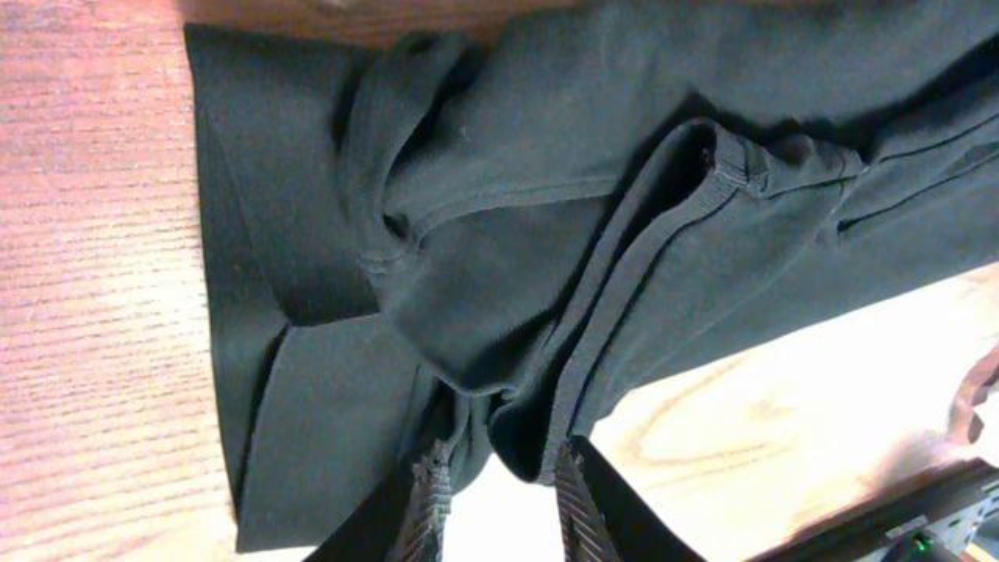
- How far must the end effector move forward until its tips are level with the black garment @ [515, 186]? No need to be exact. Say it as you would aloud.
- Eleven centimetres.
